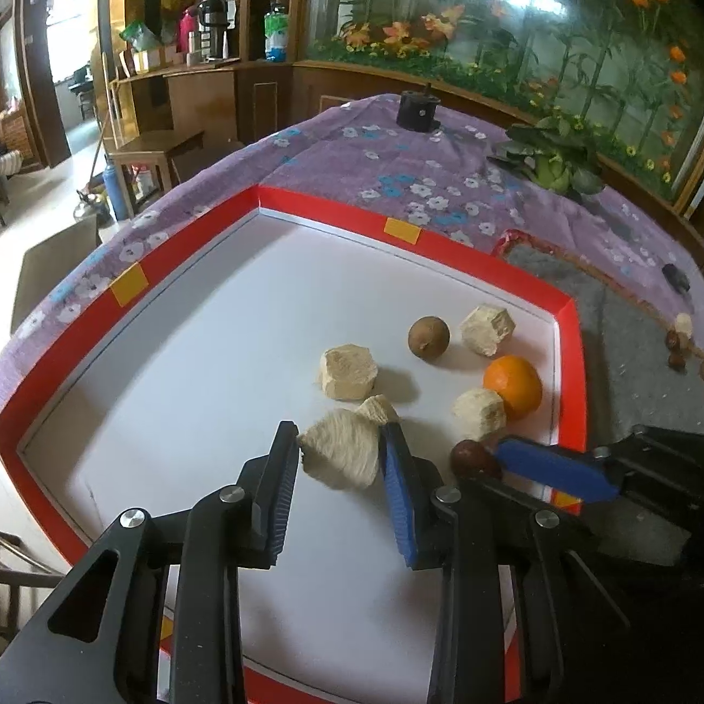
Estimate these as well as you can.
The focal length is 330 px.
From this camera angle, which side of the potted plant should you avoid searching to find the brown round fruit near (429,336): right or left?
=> Right.
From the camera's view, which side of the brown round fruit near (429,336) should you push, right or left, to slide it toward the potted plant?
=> Left.
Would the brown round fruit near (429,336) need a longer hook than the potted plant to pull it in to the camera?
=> No.
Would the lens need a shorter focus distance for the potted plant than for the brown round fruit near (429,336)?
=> No.
